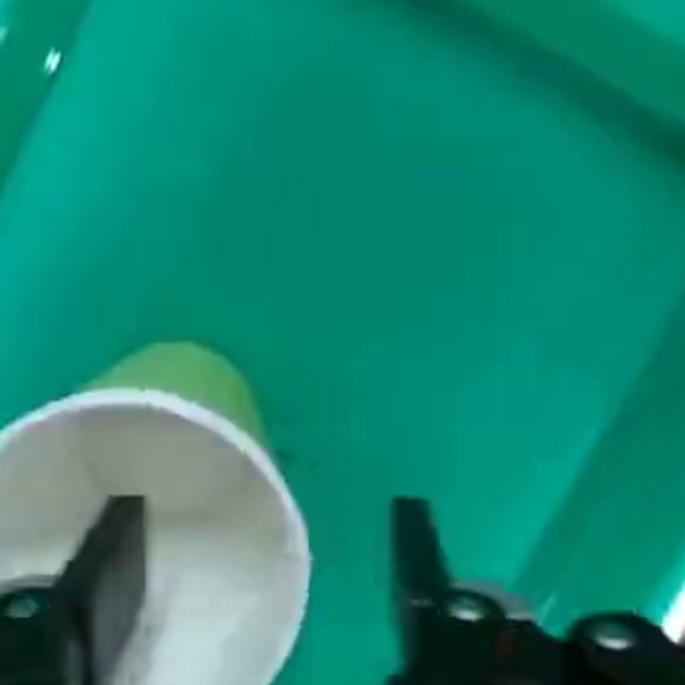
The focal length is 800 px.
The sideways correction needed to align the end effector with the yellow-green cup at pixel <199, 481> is 2.3 centimetres left.
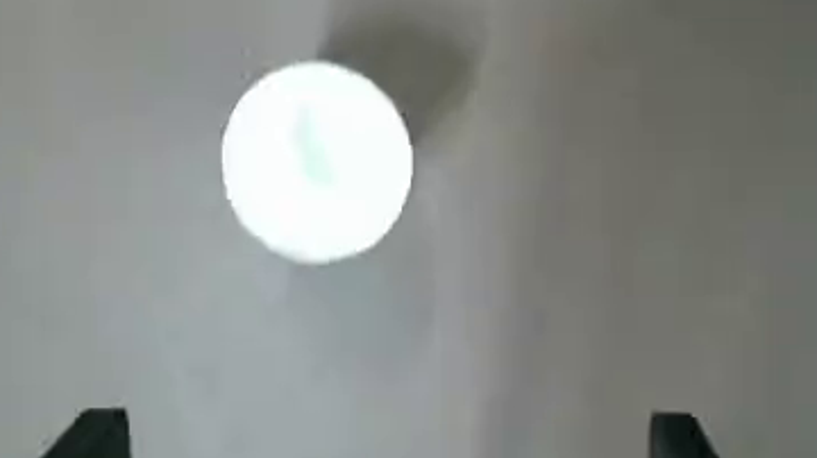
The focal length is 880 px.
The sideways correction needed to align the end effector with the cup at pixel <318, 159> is 4.2 centimetres left.
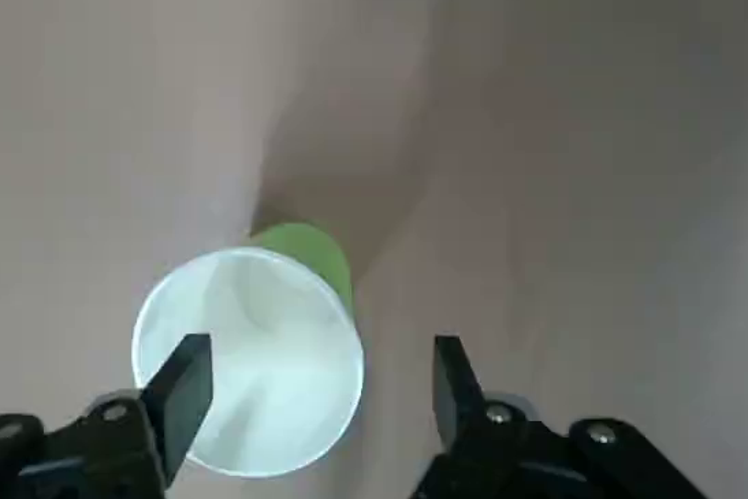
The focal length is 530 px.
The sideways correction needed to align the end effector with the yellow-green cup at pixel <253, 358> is 3.4 centimetres left.
